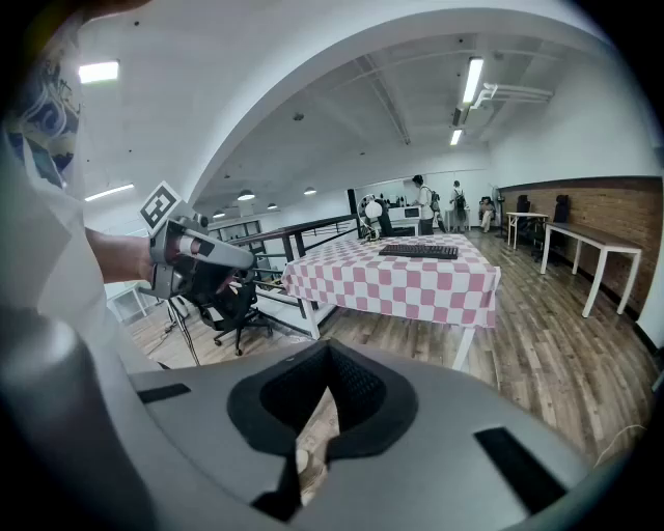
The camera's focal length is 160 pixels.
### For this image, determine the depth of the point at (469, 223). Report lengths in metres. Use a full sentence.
From the look of it, the point at (469, 223) is 4.49 m from the camera.

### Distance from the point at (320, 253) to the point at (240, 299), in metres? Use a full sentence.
Going straight from the point at (240, 299) to the point at (320, 253) covers 0.93 m.

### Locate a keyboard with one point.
(419, 250)

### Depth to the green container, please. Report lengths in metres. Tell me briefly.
The camera can't see the green container from here.

